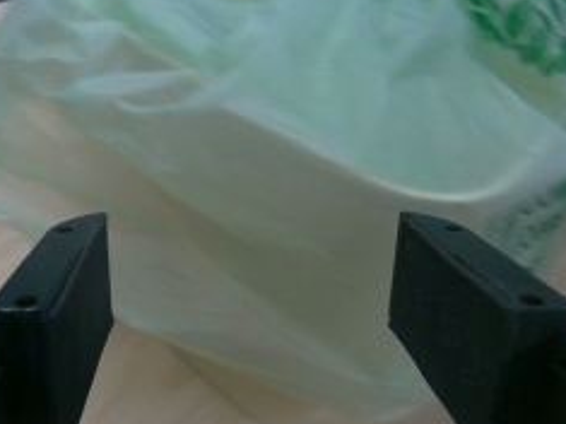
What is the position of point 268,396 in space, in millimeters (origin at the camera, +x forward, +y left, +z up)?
(227, 7, -80)

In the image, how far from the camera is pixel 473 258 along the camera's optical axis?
0.088 metres

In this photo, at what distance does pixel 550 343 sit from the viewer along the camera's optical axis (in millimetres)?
76

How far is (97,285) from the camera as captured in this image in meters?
0.089

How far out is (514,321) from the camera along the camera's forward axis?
0.074 meters

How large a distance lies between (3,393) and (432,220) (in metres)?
0.079

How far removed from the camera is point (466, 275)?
8.4cm

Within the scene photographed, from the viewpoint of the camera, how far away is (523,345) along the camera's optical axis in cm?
7.5

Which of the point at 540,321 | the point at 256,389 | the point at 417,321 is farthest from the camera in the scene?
the point at 256,389

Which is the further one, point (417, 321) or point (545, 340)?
point (417, 321)

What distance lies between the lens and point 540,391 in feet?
0.256

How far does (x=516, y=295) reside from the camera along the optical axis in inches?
3.05

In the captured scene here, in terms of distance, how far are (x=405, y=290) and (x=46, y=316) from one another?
6.5 centimetres

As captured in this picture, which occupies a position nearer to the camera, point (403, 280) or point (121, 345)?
point (403, 280)

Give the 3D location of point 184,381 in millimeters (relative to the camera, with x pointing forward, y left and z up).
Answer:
(224, 43, -74)
